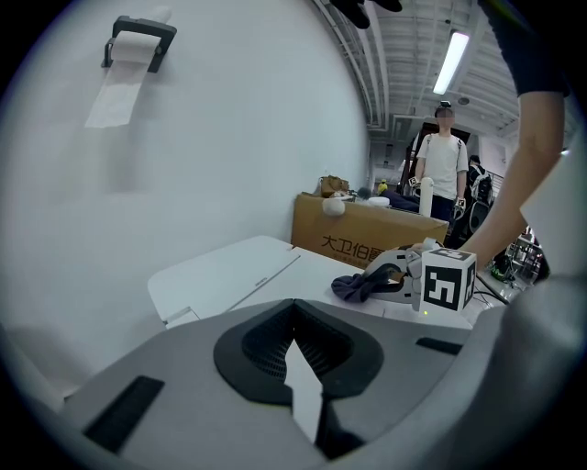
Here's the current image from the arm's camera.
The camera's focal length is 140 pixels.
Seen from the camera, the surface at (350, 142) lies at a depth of 65.8 inches.
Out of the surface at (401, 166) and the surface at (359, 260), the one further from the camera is the surface at (401, 166).
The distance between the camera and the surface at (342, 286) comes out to 10.0 inches.
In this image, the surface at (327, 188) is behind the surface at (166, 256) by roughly 27.1 inches.
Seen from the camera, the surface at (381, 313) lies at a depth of 8.7 inches.
